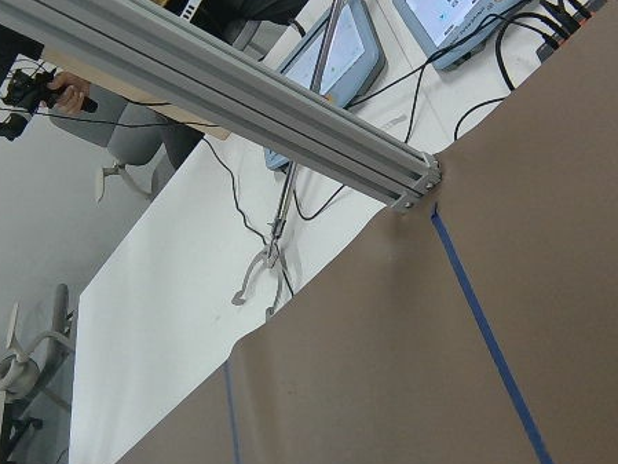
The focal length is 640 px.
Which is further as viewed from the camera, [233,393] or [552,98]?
[233,393]

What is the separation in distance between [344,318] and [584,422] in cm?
30.6

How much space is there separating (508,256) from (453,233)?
0.245 feet

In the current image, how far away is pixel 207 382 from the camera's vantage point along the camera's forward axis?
93.0cm

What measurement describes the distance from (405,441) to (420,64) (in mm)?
555

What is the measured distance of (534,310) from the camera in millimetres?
541

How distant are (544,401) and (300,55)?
83.4 cm

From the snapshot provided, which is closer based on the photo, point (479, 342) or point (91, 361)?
point (479, 342)

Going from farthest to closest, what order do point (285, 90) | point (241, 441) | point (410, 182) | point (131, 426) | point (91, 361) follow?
point (91, 361)
point (131, 426)
point (241, 441)
point (410, 182)
point (285, 90)

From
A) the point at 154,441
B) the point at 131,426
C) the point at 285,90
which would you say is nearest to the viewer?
the point at 285,90

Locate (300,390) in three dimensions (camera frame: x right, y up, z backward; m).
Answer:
(-0.009, -0.187, -0.756)

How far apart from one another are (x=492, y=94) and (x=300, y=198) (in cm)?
39.2

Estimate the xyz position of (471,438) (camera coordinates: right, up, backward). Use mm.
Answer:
(141, -180, -553)

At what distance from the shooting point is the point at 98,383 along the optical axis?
1.508m

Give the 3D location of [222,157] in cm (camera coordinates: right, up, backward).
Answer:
(-18.4, 15.9, -136.0)

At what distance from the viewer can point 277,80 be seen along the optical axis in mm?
552

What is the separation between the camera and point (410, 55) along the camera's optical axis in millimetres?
957

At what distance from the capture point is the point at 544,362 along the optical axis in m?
0.520

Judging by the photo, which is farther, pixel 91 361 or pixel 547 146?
pixel 91 361

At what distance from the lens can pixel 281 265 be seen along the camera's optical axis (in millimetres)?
1059

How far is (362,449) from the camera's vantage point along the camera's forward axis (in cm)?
65.1

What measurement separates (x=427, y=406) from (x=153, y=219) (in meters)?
1.090

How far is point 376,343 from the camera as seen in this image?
67.9cm
